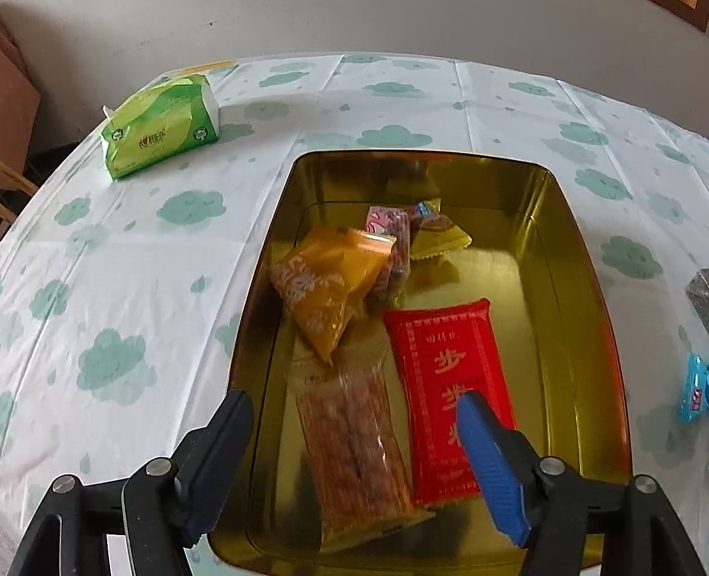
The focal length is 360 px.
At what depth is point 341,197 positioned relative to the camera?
9.90 inches

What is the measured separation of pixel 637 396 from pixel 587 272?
0.093 metres

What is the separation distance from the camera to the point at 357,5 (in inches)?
34.04

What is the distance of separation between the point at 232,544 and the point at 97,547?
81 millimetres

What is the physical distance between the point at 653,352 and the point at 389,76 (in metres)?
0.424

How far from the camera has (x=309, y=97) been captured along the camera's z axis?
15.01 inches

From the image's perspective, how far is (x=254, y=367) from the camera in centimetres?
16.6

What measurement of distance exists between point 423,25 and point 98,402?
1.203 meters

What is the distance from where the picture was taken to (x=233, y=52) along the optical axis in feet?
3.464

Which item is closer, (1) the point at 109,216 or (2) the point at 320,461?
(2) the point at 320,461

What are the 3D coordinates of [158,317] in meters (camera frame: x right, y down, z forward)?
(-0.136, 0.019, 0.219)

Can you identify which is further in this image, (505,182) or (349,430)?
(505,182)

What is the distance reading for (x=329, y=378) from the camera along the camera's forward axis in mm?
171

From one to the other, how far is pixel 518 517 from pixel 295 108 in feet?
1.353

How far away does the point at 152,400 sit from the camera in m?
0.186

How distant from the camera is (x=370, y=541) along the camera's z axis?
13.8 cm

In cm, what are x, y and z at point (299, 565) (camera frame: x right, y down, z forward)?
(-2.5, 12.4, 12.2)

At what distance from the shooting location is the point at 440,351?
17.9 cm

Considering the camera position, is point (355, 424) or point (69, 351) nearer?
point (355, 424)

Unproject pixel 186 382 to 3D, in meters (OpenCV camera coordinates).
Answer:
(-0.101, 0.056, 0.191)

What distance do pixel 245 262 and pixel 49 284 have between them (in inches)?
8.55

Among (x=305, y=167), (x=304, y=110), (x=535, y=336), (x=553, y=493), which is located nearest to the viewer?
(x=553, y=493)

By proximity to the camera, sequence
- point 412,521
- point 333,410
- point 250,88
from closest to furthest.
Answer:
point 412,521, point 333,410, point 250,88
